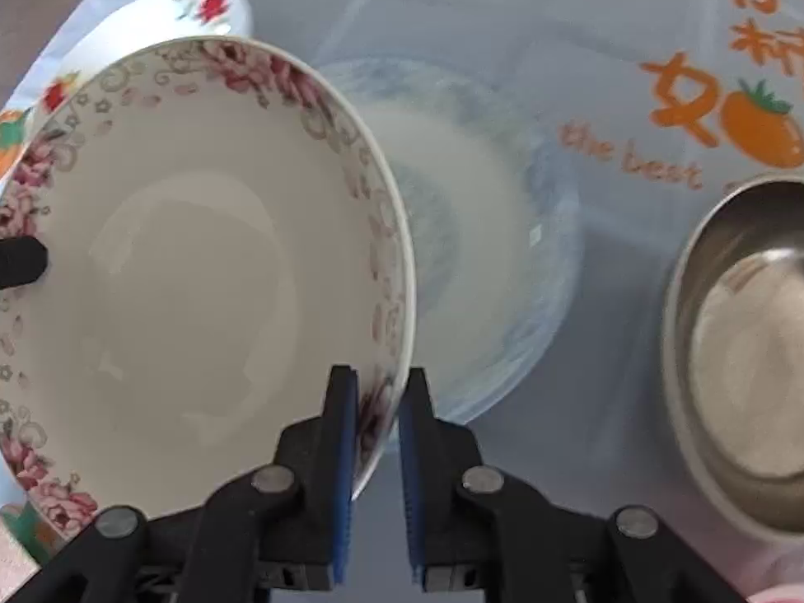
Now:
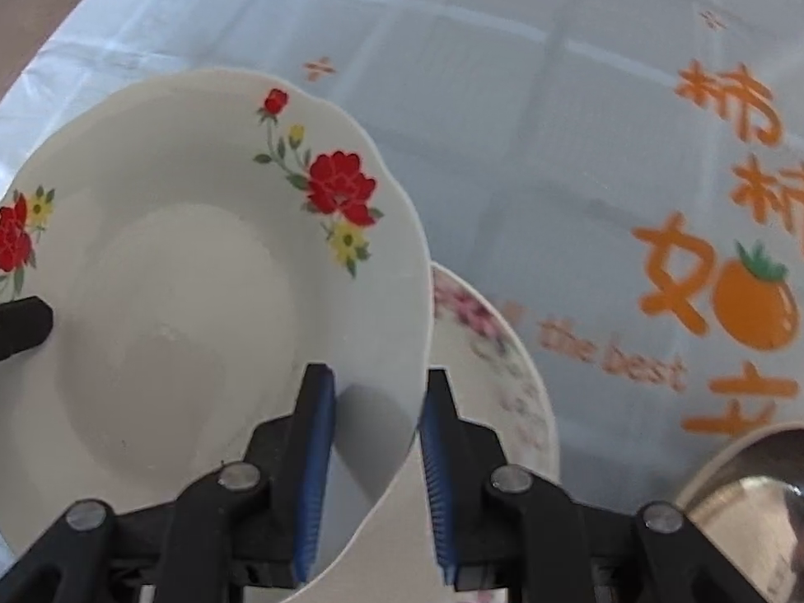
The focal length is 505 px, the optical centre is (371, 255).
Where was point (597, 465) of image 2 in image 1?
[625, 251]
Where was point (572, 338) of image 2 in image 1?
[591, 140]
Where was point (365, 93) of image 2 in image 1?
out of view
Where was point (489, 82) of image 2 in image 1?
out of view
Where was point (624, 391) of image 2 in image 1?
[644, 186]
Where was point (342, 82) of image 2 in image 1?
out of view
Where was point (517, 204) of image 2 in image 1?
[535, 42]
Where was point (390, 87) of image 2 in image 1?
out of view
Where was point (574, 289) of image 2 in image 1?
[590, 103]
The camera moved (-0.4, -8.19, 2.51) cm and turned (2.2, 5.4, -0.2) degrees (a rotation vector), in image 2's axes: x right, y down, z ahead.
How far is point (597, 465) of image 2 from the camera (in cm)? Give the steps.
In image 1: (625, 251)
Lens distortion: too large to triangulate
Depth by eye ≈ 18.3 cm
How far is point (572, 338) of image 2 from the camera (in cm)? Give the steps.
In image 1: (591, 140)
Lens distortion: too large to triangulate
Depth by eye ≈ 20.5 cm
